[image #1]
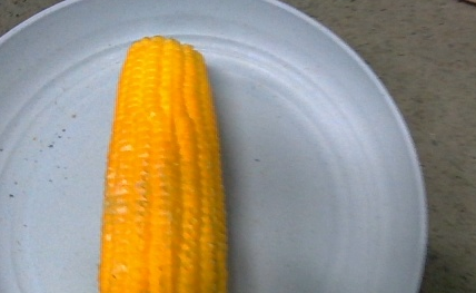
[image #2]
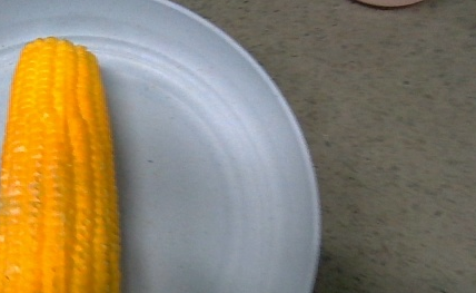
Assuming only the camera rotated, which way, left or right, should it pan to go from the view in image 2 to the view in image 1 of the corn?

left

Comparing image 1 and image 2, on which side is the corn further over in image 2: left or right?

left

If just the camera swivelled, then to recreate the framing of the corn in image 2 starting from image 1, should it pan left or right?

right

